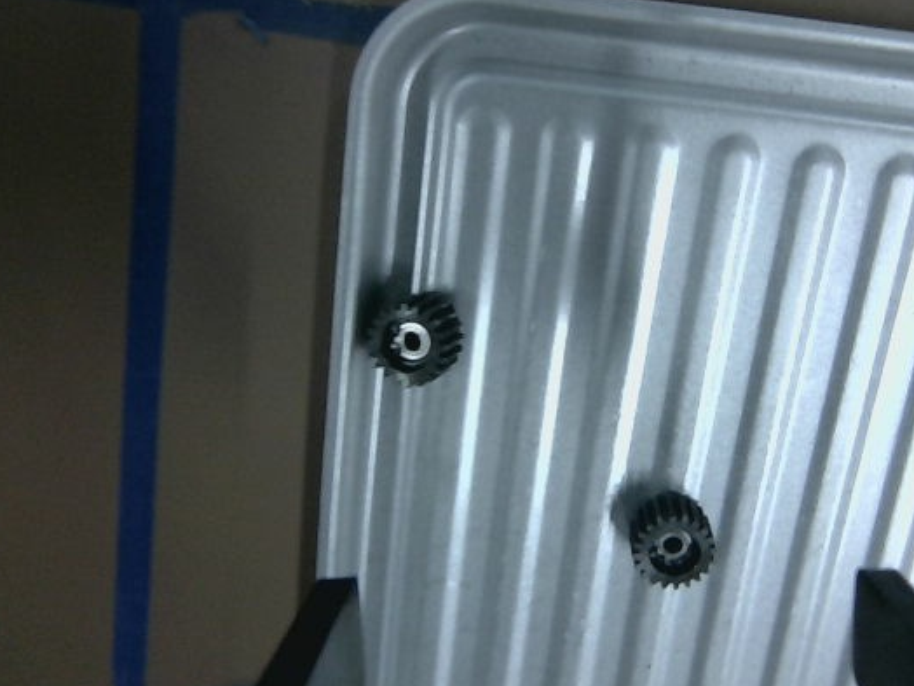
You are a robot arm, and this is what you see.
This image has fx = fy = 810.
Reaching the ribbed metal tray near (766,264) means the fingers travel 43 millimetres to the right, 62 millimetres up and 47 millimetres forward.
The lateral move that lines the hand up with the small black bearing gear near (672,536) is 22 millimetres to the right.
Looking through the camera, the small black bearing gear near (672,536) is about 212 millimetres away.
